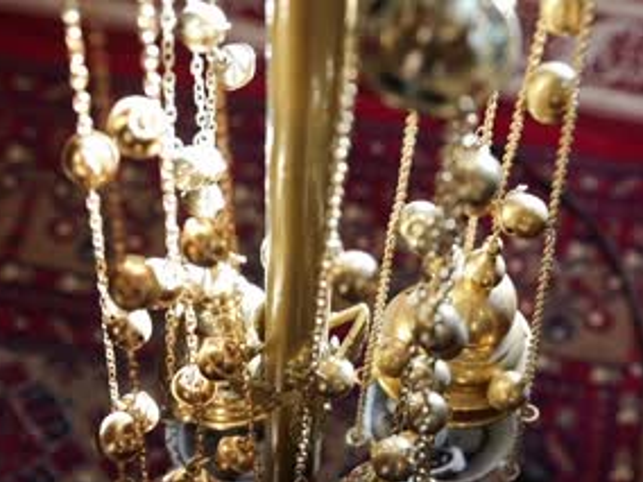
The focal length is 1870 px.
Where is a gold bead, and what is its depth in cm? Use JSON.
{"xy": [476, 179], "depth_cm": 71.6}
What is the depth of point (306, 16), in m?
0.715
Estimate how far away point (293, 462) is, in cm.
93.3
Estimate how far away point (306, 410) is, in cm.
89.4
